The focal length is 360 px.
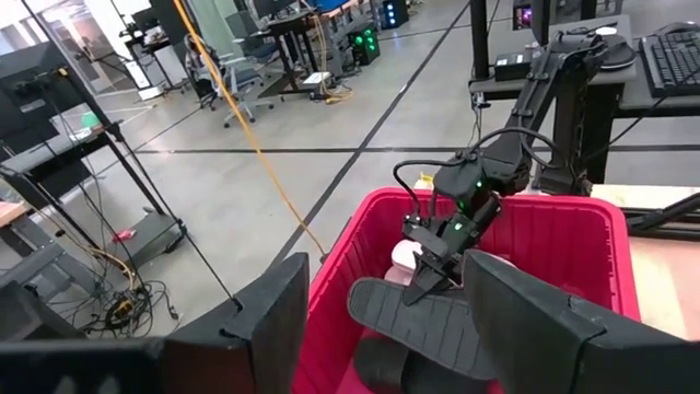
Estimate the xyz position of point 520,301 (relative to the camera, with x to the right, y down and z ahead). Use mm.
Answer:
(36, 21, 75)

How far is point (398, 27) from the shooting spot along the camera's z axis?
20.902 feet

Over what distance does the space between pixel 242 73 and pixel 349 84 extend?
4.590 ft

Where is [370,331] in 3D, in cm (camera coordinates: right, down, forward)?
(3.5, 25.9, 70.2)

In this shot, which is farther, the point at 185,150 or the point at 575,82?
the point at 185,150

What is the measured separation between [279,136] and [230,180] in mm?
840

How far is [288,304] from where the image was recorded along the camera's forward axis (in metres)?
0.08

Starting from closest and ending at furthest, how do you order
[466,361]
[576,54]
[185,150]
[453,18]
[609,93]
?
[466,361]
[576,54]
[609,93]
[185,150]
[453,18]

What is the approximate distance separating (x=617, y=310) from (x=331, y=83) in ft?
15.49

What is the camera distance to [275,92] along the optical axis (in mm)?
5050

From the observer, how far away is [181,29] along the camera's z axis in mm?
4735

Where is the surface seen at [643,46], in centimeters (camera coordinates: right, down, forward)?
(102.7, -54.5, 123.6)

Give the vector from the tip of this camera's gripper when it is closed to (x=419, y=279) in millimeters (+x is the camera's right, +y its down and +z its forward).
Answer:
(87, 96, 409)

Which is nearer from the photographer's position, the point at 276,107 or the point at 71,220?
the point at 71,220

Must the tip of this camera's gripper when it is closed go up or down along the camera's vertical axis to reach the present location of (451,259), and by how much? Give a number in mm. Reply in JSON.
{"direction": "down", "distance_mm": 63}

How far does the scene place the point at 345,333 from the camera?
649 mm

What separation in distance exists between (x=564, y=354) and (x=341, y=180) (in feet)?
9.42

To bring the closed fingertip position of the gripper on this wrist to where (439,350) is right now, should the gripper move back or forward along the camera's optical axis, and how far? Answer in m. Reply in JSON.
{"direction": "forward", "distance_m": 0.368}

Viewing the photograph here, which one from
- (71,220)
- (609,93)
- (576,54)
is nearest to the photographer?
(576,54)

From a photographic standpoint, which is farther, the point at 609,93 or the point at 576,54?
the point at 609,93

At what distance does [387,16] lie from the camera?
20.179ft

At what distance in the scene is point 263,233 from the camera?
2597 millimetres

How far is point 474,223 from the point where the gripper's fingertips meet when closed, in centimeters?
43.6

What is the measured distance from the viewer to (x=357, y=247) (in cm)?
68.8

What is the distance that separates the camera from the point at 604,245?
546 millimetres

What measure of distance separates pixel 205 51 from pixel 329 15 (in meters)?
4.35

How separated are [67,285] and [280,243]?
138.7 cm
